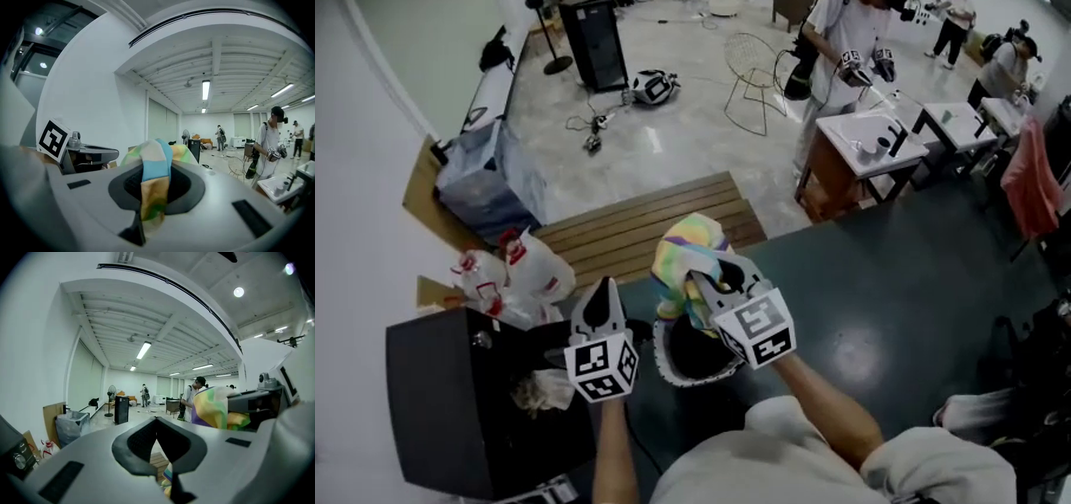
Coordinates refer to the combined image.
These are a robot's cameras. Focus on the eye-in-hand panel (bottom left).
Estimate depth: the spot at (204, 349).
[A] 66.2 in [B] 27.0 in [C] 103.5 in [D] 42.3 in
[C] 103.5 in
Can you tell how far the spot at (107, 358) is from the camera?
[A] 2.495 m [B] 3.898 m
[B] 3.898 m
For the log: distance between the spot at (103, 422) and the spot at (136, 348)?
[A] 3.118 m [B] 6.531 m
[A] 3.118 m
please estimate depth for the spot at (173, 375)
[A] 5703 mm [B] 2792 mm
[A] 5703 mm
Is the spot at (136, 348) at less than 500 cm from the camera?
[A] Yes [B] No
[A] Yes
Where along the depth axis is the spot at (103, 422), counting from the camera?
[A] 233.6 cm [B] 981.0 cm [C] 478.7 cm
[A] 233.6 cm
